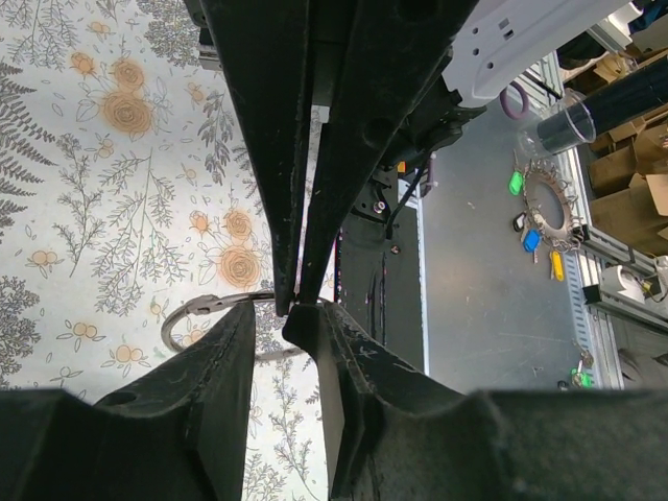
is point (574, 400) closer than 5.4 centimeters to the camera Yes.
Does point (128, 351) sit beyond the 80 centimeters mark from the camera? No.
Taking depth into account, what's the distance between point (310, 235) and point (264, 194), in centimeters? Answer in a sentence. From point (310, 235) to point (264, 194) it is 1.9 centimeters.
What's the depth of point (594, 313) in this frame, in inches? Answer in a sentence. The distance between the lens and point (594, 313) is 31.1 inches.
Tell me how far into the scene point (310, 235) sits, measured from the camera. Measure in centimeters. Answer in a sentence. Relative to the camera, point (310, 235) sits at a depth of 13.3 centimeters.
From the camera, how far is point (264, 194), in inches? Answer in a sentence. Point (264, 194) lies at roughly 4.9 inches from the camera.
